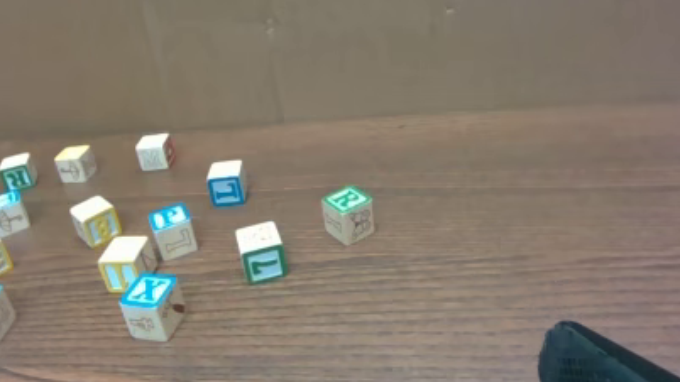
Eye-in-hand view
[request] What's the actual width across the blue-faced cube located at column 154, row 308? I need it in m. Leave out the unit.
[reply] 0.042
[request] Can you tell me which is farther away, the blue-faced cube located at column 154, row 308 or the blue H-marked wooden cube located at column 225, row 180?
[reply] blue H-marked wooden cube
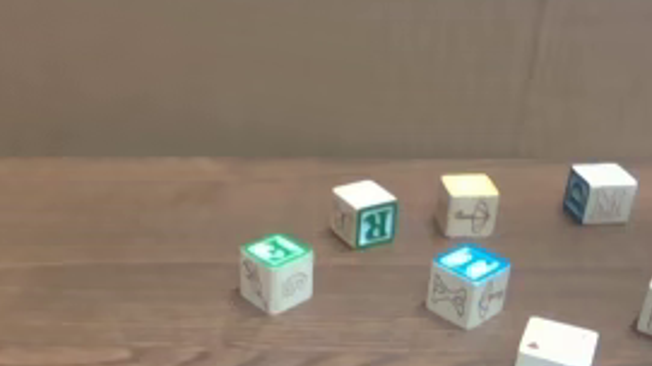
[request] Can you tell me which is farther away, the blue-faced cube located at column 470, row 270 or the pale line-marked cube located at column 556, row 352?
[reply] blue-faced cube
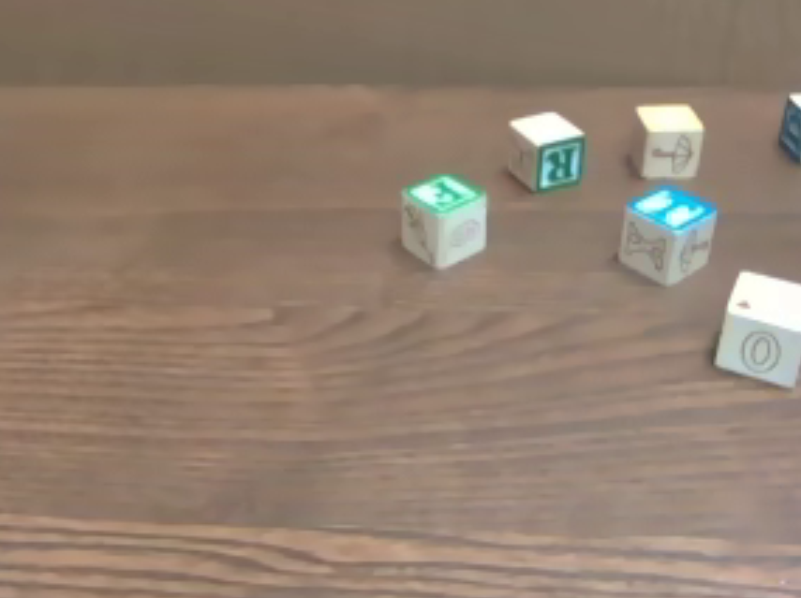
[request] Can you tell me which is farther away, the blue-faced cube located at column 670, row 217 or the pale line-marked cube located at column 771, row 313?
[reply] blue-faced cube
